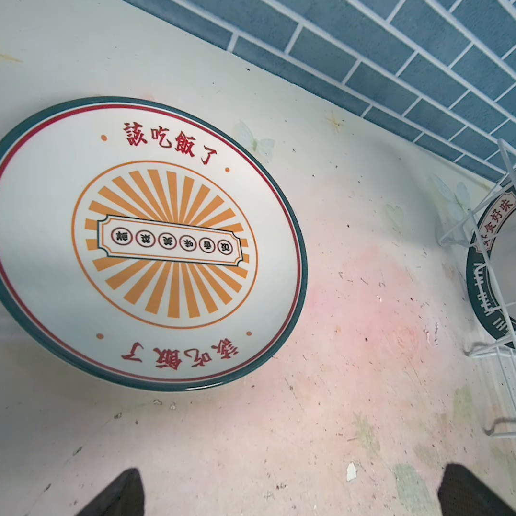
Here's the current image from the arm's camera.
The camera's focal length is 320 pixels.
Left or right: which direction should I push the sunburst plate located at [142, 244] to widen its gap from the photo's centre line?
Left.
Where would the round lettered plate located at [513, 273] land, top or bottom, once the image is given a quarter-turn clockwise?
Bottom.
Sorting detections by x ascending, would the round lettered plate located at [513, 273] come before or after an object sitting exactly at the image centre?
After.
